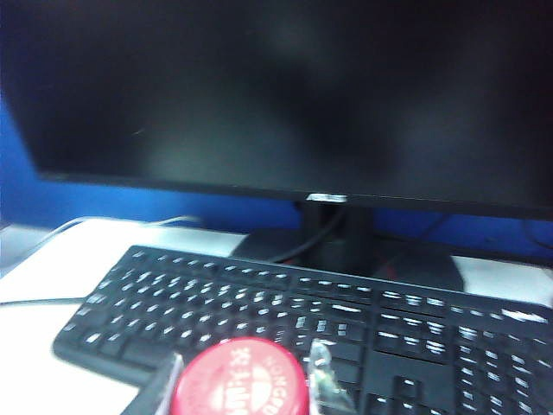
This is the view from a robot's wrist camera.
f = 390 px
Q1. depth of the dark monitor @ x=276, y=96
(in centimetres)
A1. about 30 cm

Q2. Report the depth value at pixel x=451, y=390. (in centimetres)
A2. about 30 cm

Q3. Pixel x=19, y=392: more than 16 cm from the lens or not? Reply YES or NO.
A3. YES

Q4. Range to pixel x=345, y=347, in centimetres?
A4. about 34 cm

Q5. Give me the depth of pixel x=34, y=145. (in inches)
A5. about 15 in

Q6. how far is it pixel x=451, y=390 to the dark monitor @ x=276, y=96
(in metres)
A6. about 0.26 m

